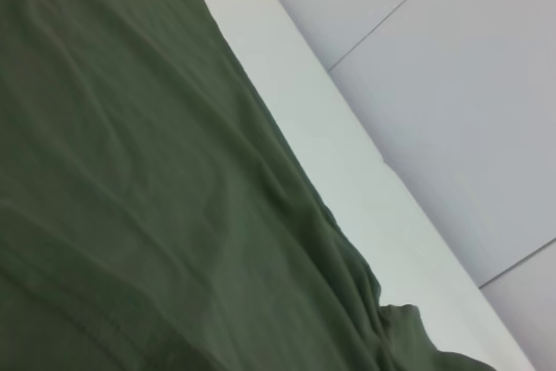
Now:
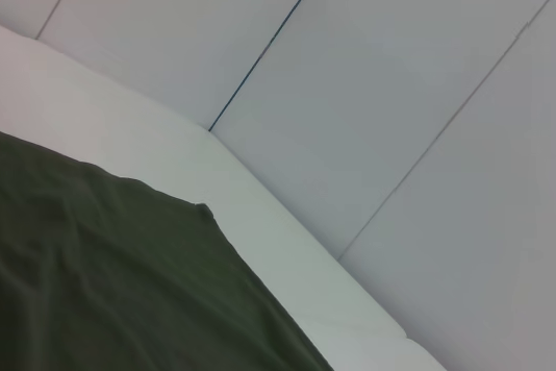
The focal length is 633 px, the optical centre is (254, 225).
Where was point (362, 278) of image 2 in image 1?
[349, 96]
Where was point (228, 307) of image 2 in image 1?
[201, 82]
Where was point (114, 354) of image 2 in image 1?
[57, 91]
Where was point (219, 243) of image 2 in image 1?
[201, 14]
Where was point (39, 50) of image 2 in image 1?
out of view
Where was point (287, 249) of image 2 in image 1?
[276, 46]
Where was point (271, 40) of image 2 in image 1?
out of view
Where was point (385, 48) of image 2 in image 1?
out of view
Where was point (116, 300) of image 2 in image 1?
[68, 35]
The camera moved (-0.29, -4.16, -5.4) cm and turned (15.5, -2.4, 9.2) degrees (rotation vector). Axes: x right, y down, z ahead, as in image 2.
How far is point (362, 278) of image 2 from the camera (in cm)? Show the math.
Match in image 1: (349, 96)
Lens distortion: small
With the camera's turn undone = (349, 96) rotated by (-15.5, 2.4, -9.2) degrees = (366, 253)
Parallax in y = 253 − 278 = -25 px
Pixels from centre = 253 − 225 = 28 px
Depth = (focal length × move down − pixels from centre × move ahead) / parallax = (633 × (-4.16) − 28 × (-5.4)) / (-25) = (-2633.28 − (-151.2)) / (-25) = -2482.08 / (-25) = 99.3 cm
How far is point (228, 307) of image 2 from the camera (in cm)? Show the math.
Match in image 1: (201, 82)
Lens distortion: small
With the camera's turn undone = (201, 82) rotated by (-15.5, 2.4, -9.2) degrees = (221, 263)
Parallax in y = 263 − 307 = -44 px
Pixels from centre = 263 − 225 = 38 px
Depth = (focal length × move down − pixels from centre × move ahead) / parallax = (633 × (-4.16) − 38 × (-5.4)) / (-44) = (-2633.28 − (-205.2)) / (-44) = -2428.08 / (-44) = 55.2 cm
